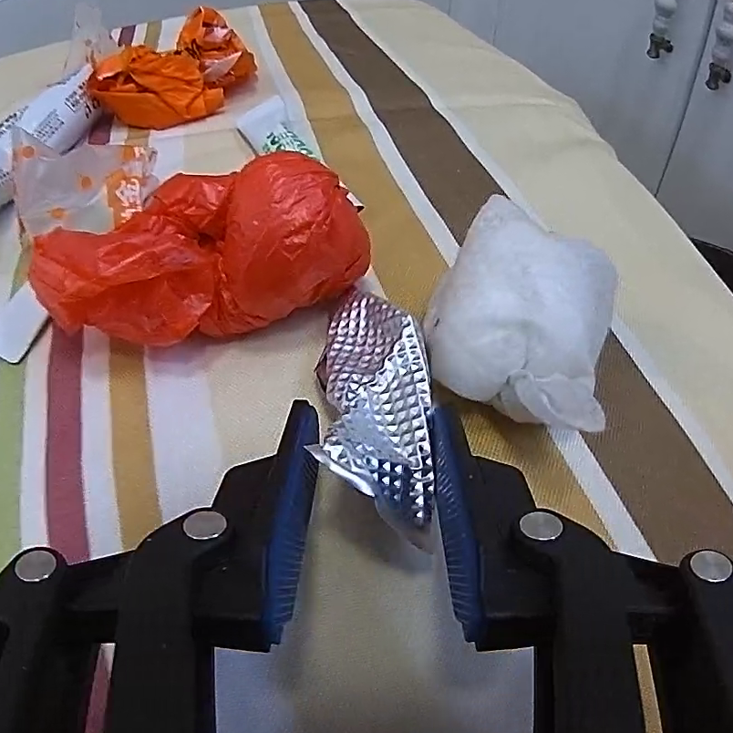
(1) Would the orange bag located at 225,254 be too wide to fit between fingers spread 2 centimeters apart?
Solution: Yes
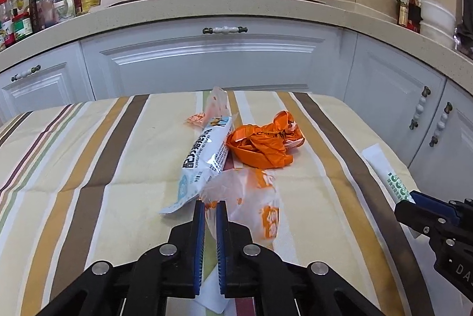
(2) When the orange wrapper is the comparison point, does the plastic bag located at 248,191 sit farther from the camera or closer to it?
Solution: Closer
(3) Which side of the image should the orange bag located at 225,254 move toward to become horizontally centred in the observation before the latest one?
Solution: Right
